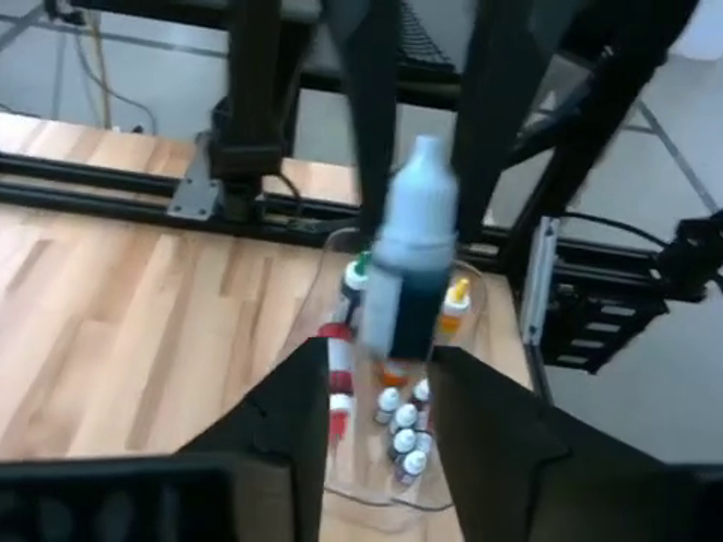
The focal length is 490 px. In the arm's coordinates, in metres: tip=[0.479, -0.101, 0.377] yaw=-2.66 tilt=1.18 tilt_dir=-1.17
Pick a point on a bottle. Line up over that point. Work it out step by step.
Bottle: pixel (414, 246)
Spot straight below the gripper: (385, 360)
Offset right in the image ≈ -0.001 m
Offset up in the image ≈ 0.005 m
Image right, in the arm's axes = (cos(yaw), sin(yaw)) = (cos(-2.66), sin(-2.66)) = (-0.886, -0.463)
Image up, in the arm's axes = (-sin(yaw), cos(yaw)) = (0.463, -0.886)
Move = offset right × image right + offset up × image up = -0.001 × (-0.886, -0.463) + 0.005 × (0.463, -0.886) = (0.003, -0.004) m
New position = tip + move = (0.479, -0.101) + (0.003, -0.004) = (0.482, -0.105) m
Distance to move = √(0.003² + (-0.004)²) = 0.005 m
Lined up before moving (within 0.02 m)? 0.005 < 0.02, so yes
